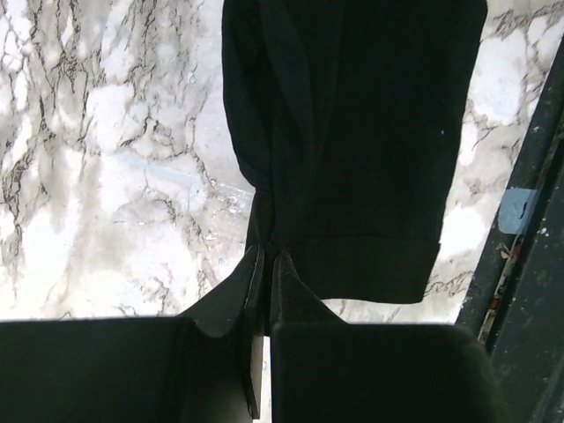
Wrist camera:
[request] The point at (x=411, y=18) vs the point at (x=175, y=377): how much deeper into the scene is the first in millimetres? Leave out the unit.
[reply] 169
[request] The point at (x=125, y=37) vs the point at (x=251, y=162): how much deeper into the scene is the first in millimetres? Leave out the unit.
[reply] 45
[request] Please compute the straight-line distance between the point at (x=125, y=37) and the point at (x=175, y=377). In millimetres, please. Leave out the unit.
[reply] 242
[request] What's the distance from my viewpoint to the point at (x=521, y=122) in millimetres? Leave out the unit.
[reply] 220
